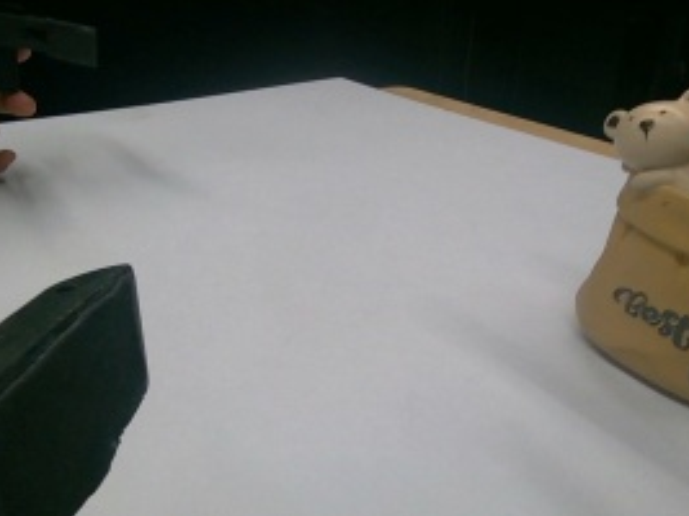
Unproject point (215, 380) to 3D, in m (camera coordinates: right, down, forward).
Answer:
(-0.050, 0.048, 0.222)

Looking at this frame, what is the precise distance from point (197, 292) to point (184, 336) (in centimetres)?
3.5

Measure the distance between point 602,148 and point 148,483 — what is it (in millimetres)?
496

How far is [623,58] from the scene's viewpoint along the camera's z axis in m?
1.426

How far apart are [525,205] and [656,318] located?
18.2 cm

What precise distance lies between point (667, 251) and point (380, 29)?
4.763ft

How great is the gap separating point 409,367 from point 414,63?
4.977 feet

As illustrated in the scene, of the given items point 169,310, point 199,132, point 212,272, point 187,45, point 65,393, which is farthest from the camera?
point 187,45

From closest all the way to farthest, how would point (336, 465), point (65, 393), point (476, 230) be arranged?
point (65, 393), point (336, 465), point (476, 230)

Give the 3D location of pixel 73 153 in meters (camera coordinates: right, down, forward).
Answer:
(-0.218, -0.085, 0.458)

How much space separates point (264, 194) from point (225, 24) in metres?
1.045

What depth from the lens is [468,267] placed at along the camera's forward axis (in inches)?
11.72

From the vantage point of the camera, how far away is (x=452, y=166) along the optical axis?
432 mm

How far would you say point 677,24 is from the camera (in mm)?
1331

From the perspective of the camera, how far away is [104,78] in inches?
46.70

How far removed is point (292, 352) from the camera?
9.33 inches

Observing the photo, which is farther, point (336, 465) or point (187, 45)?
point (187, 45)

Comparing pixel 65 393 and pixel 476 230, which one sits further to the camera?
pixel 476 230

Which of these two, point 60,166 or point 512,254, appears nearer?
point 512,254

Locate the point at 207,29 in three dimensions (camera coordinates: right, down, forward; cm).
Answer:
(-30.8, -51.7, 126.6)

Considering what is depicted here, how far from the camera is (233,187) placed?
0.398m

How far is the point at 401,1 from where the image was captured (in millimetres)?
1498

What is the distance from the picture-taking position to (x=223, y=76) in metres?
1.327
